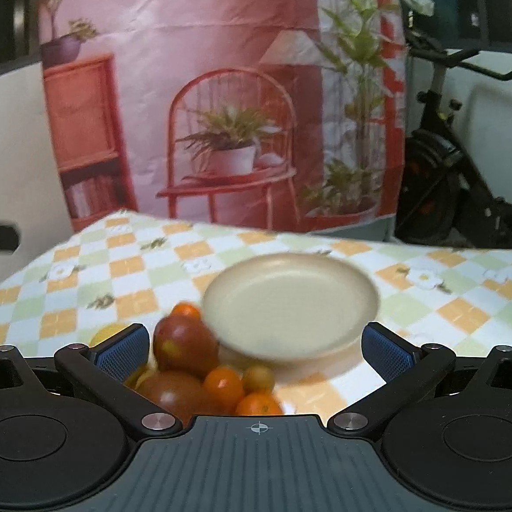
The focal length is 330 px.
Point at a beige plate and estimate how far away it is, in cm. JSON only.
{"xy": [278, 307], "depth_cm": 37.1}
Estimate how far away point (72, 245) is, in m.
0.568
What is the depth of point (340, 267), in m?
0.408
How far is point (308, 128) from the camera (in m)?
1.035
